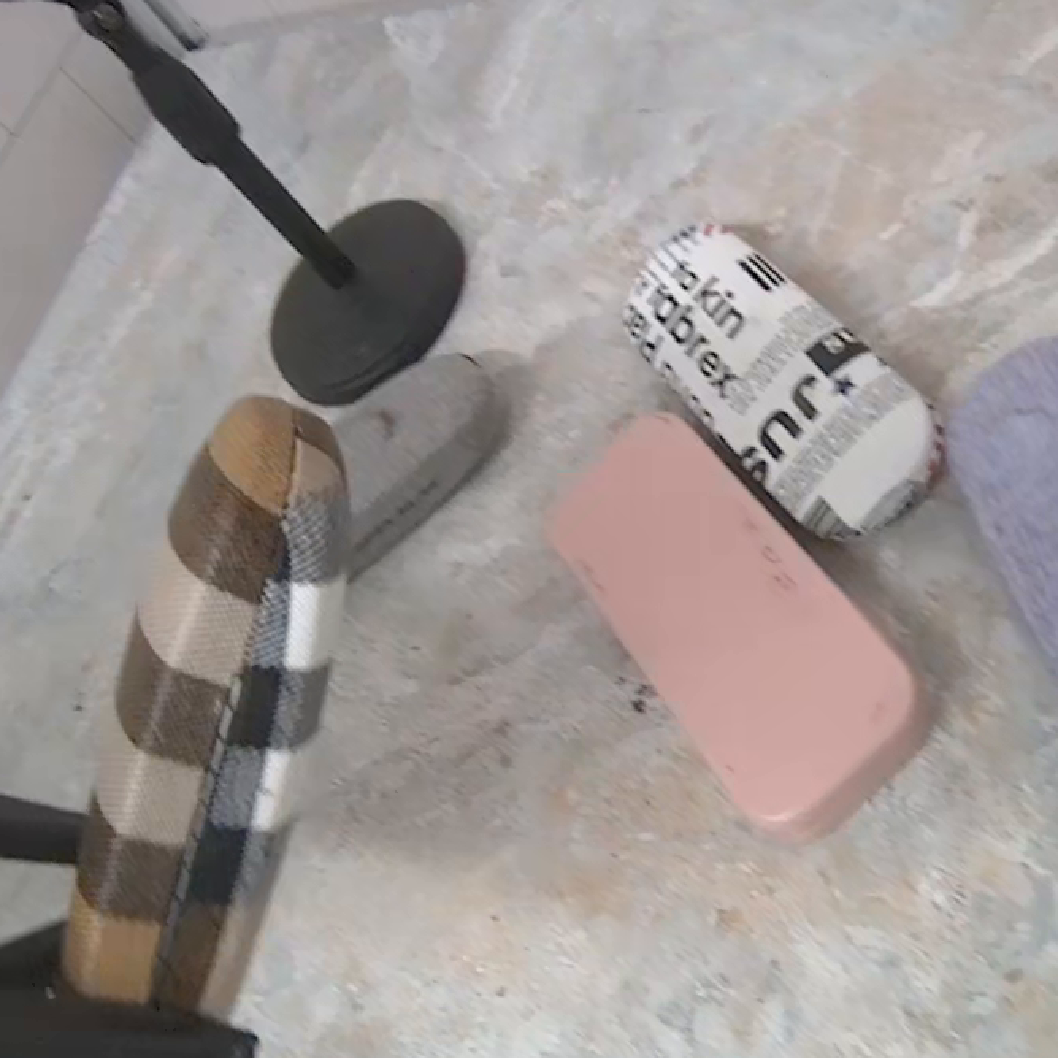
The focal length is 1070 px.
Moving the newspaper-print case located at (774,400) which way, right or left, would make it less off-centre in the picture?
Left.
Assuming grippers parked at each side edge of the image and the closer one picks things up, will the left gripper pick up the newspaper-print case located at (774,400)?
No.
